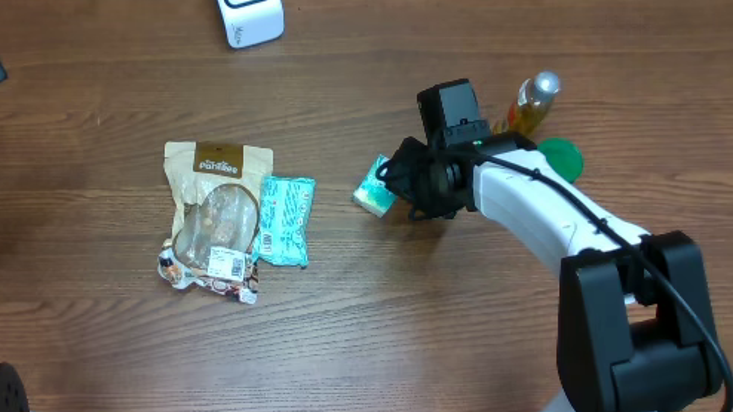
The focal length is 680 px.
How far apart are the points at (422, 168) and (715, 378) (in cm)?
39.1
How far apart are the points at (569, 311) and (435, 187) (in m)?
0.302
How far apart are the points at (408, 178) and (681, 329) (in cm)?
40.2
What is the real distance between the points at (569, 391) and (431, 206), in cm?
35.2
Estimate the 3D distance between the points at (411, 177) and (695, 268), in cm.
38.7
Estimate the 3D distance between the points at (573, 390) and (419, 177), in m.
0.347
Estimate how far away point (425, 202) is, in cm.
83.3
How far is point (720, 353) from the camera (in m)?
0.465
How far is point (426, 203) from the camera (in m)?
0.833
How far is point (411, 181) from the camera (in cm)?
82.4
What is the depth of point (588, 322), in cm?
45.8
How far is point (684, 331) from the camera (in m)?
0.463
